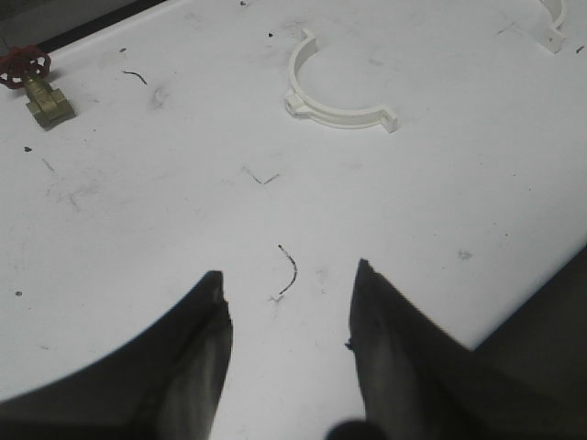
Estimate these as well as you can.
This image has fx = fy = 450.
From where the picture was taken, the spot at pixel (535, 416) is about 6.2 cm away.
The spot at pixel (173, 262) has a depth from the camera of 36.0 cm.
Comparing the spot at pixel (382, 322) and the spot at pixel (430, 145), the smaller distance from the camera belongs to the spot at pixel (382, 322).
As far as I can tell, the spot at pixel (210, 85) is 46.1 cm from the camera.
The estimated depth of the spot at pixel (348, 189) from the camera is 39.2 cm.
